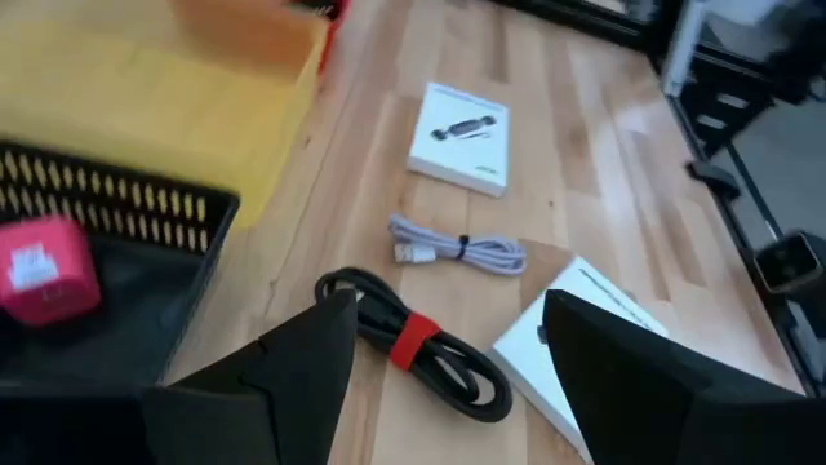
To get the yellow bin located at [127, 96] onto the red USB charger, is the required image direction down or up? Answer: down
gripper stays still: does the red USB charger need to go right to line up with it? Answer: Yes.
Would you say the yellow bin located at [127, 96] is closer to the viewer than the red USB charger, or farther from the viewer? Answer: farther
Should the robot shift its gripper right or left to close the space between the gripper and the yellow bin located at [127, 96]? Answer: left
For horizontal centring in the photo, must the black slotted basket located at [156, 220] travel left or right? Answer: right
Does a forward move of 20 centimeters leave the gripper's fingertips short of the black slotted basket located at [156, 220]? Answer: No.
